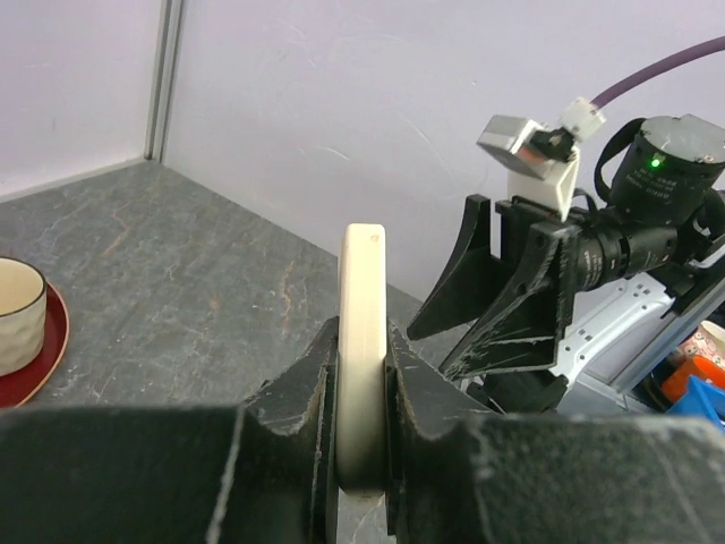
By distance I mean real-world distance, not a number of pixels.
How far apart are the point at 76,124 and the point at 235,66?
278 mm

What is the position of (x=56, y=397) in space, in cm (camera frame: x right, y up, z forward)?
(-30.9, -12.2, 43.4)

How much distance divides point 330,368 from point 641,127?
0.293 meters

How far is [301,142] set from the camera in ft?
2.660

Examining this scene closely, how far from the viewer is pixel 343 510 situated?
1.482ft

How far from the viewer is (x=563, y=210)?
0.283 metres

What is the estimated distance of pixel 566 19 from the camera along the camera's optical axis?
0.617 meters

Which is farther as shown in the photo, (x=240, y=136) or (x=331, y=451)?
(x=240, y=136)

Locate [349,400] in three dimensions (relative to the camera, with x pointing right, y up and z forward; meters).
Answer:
(-0.004, -0.029, 0.102)

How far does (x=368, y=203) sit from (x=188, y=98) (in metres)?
0.399

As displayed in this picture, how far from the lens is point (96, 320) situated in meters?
0.522

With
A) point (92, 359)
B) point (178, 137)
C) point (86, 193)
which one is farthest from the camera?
point (178, 137)

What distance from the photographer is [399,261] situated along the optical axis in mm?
851

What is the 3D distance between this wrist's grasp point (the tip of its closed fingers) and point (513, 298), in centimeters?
16.1

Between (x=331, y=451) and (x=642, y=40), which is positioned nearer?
(x=331, y=451)

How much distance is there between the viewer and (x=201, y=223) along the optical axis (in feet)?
2.489

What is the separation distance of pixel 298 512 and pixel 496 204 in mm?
308

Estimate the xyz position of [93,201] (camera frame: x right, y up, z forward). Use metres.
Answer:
(-0.438, 0.116, 0.700)

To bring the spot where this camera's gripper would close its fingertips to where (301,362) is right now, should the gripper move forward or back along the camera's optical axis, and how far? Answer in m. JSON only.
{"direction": "back", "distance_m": 0.045}

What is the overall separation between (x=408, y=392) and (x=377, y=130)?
0.729 metres

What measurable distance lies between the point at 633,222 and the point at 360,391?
0.953 ft

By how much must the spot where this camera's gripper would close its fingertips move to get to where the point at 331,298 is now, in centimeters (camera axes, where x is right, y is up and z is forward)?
(-6.0, -2.2, 57.9)

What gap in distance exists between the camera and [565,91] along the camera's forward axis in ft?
2.153

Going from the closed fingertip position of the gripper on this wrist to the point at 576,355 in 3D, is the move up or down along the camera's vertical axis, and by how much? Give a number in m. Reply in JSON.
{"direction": "down", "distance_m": 0.076}

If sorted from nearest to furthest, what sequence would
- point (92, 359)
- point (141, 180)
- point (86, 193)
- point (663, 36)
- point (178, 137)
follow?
point (92, 359), point (663, 36), point (86, 193), point (141, 180), point (178, 137)

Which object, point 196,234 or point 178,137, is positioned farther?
point 178,137

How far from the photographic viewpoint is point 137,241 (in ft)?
2.173
